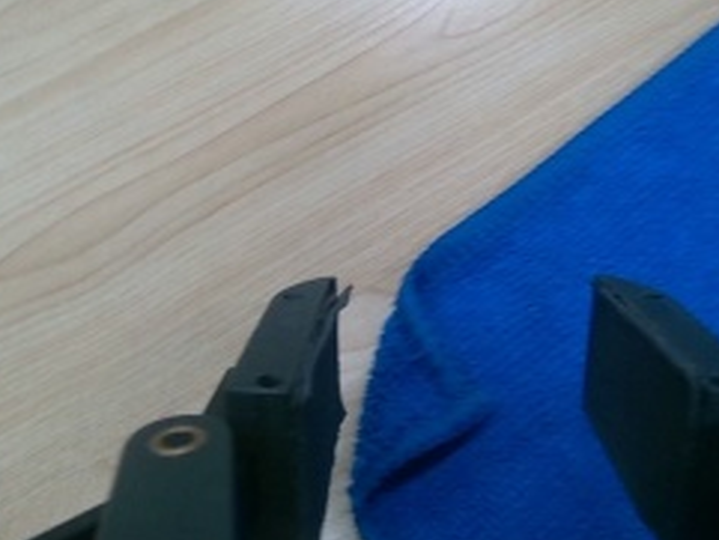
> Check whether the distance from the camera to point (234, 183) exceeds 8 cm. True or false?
True
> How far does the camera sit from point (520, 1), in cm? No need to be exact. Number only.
17
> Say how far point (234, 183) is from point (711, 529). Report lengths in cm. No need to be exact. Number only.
12
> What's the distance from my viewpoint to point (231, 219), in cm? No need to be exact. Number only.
15
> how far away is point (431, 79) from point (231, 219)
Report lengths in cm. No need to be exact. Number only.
6
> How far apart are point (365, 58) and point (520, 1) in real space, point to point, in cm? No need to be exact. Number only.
4
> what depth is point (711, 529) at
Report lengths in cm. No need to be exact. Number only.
7
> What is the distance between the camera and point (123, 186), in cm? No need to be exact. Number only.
16
